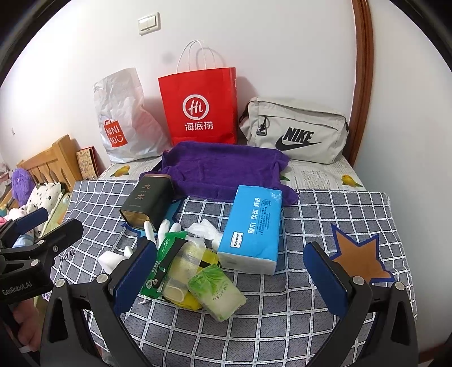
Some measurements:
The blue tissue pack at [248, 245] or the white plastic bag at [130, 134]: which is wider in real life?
the white plastic bag
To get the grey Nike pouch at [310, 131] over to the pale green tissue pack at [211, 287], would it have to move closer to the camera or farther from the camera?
closer
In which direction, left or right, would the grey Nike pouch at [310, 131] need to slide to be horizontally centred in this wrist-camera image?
left
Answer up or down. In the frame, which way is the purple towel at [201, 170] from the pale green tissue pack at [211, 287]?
up
